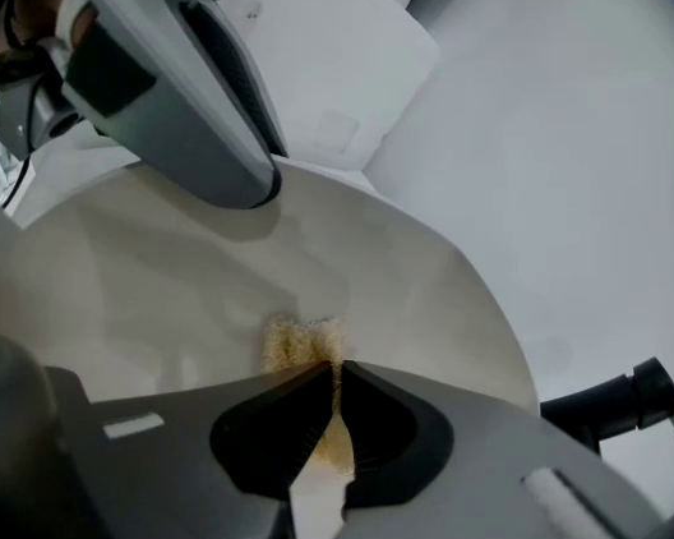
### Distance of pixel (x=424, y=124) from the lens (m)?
0.216 meters

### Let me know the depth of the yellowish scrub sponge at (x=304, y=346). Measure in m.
0.120 meters

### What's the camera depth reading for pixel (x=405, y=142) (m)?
0.245 meters

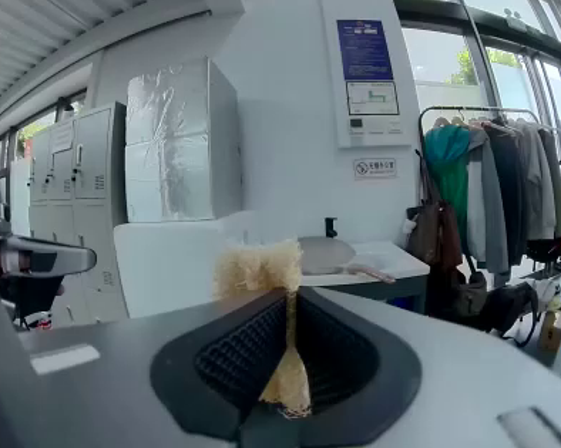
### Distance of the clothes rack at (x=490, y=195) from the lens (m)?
0.747 meters

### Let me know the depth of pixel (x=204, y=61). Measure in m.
0.707 meters

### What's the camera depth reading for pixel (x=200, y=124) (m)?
0.754 meters

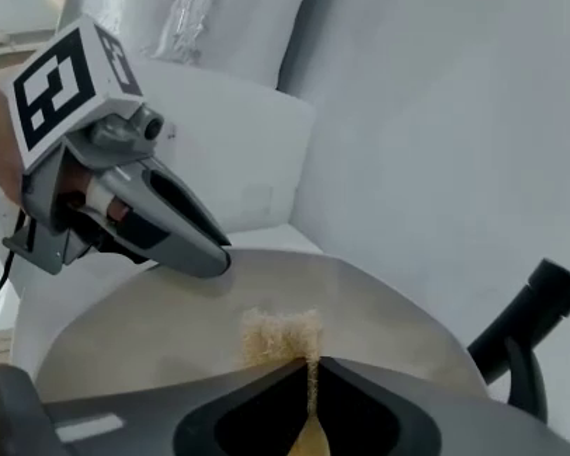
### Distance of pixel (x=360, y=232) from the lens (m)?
0.317 meters

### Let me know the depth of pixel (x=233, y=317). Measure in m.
0.176 meters

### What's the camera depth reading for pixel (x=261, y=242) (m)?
0.339 meters

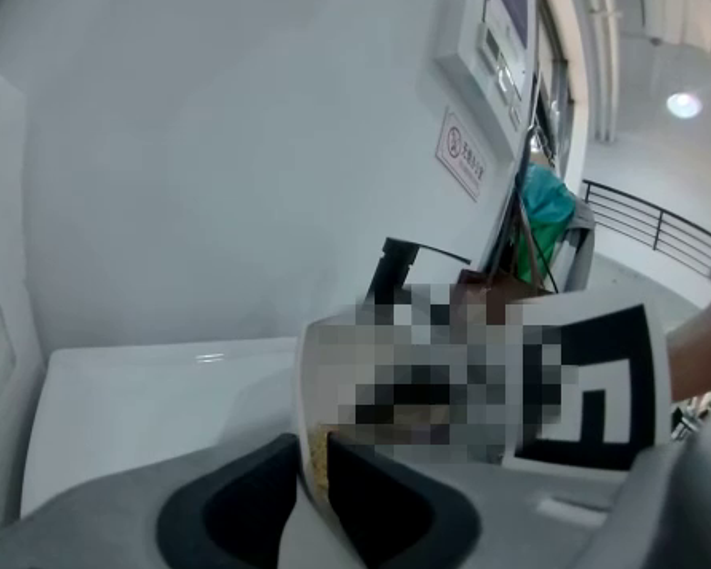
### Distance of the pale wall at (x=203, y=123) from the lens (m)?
0.186 meters

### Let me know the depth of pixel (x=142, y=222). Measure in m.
0.173 meters

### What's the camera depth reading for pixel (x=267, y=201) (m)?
0.263 meters

